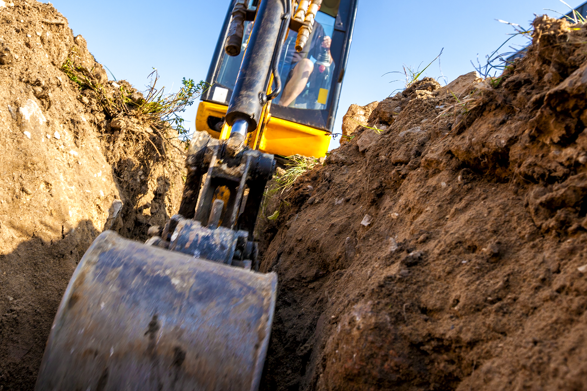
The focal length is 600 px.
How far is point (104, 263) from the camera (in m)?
2.28
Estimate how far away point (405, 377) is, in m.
2.19
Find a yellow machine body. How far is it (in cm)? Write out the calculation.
Pixel: (272, 134)
Edge pixels: (195, 115), (327, 147)
Size in pixels = sqrt((327 - 195)**2 + (147 - 115)**2) = 136 px
True size ~ 107.1 cm
Distance = focal length * true size / size in pixels = 600 * 107.1 / 136 = 472.5 cm
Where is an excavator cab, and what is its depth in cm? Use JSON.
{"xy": [295, 69], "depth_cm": 470.4}
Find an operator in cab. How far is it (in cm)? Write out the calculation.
Pixel: (307, 71)
Edge pixels: (300, 107), (318, 21)
Size in pixels = sqrt((318 - 300)**2 + (107 - 21)**2) = 88 px
True size ~ 71.2 cm
Distance = focal length * true size / size in pixels = 600 * 71.2 / 88 = 485.5 cm
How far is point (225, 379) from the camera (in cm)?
214.1
